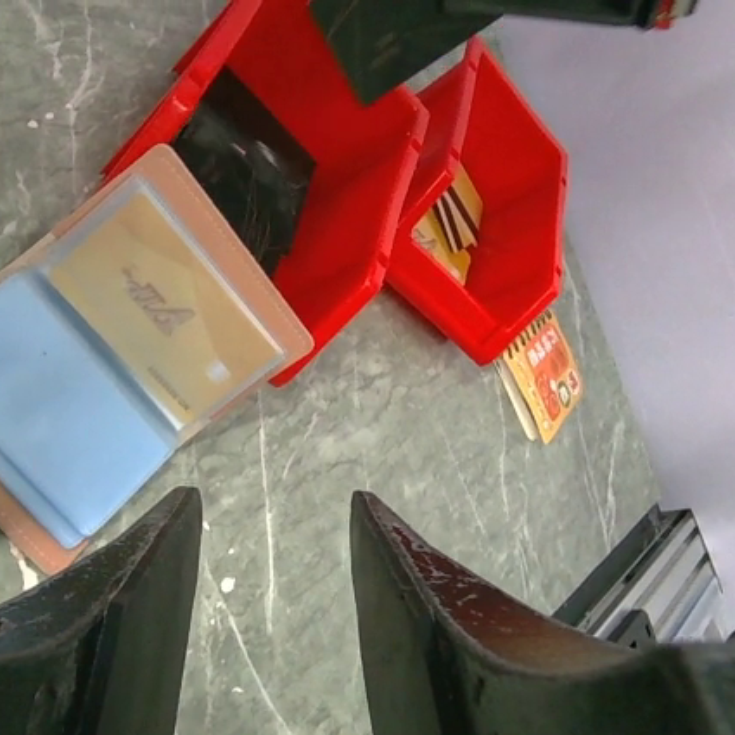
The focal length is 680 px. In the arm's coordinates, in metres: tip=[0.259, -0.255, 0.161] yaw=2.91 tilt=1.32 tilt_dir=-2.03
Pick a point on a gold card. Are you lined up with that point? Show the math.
Gold card: at (137, 281)
Where the gripper would land if it went straight down: (34, 576)
Gap right in the image ≈ 0.011 m
Gap up in the image ≈ 0.114 m
Image right, in the arm's axes = (cos(yaw), sin(yaw)) = (cos(2.91), sin(2.91)) = (-0.973, 0.230)
Image up, in the arm's axes = (-sin(yaw), cos(yaw)) = (-0.230, -0.973)
Move = gap right × image right + gap up × image up = 0.011 × (-0.973, 0.230) + 0.114 × (-0.230, -0.973) = (-0.037, -0.108) m
Target = tip + move = (0.259, -0.255) + (-0.037, -0.108) = (0.222, -0.363) m
Distance to move = √((-0.037)² + (-0.108)²) = 0.114 m
Lined up (within 0.02 m)? 0.114 ≥ 0.02, so no
